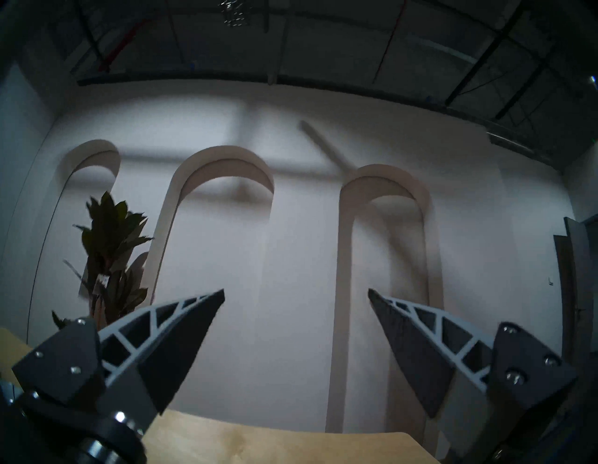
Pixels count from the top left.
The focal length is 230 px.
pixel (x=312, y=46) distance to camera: 3.3 meters
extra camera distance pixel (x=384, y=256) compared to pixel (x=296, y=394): 0.5 meters
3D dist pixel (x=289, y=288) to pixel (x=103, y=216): 1.2 meters
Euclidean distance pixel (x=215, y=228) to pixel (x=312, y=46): 3.4 meters
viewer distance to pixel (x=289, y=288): 1.5 meters
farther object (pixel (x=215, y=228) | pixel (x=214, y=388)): pixel (x=215, y=228)
